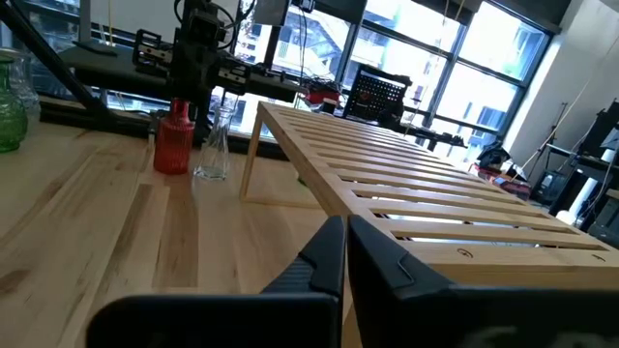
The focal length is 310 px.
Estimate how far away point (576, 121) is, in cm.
484.7
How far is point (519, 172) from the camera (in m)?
4.969
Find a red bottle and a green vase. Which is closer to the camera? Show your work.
Red bottle: at (175, 134), depth: about 53.0 cm
Green vase: at (14, 120), depth: about 45.5 cm
Compare the depths: 45.5 < 53.0
Answer: green vase
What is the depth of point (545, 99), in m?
4.673
